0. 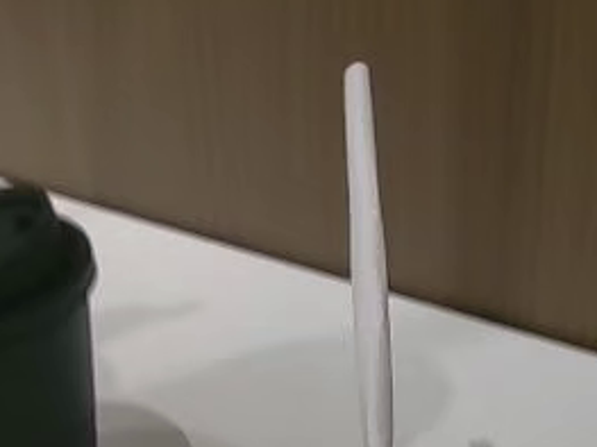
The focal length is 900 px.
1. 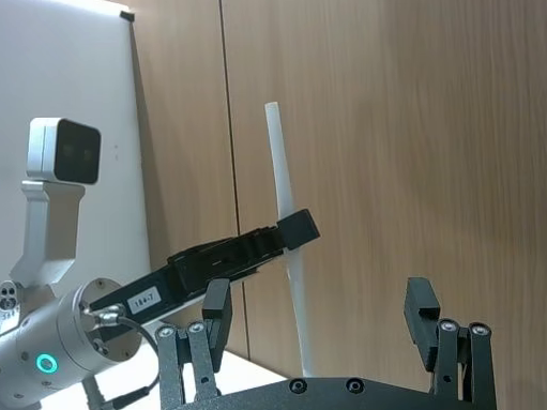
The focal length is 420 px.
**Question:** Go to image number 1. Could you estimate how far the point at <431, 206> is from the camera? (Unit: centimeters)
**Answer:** Somewhere near 37 cm.

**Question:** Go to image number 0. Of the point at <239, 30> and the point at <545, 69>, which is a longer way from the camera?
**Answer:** I think the point at <239, 30>.

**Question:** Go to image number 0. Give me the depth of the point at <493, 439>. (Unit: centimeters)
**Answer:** About 35 cm from the camera.

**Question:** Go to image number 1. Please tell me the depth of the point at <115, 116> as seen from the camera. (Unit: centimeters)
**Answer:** Around 80 cm.

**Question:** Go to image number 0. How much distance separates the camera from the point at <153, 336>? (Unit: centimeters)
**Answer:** I'd say 42 cm.

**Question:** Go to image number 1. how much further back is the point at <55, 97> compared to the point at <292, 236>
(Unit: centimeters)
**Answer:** Around 47 cm deeper.

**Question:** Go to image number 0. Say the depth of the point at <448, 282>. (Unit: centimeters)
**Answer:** It's roughly 43 cm from the lens.

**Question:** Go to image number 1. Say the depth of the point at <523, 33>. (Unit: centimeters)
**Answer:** That's 29 cm.

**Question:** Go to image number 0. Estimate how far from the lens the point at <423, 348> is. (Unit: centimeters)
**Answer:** It's 39 cm away.

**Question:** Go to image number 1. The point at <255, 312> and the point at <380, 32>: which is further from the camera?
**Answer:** The point at <255, 312> is more distant.

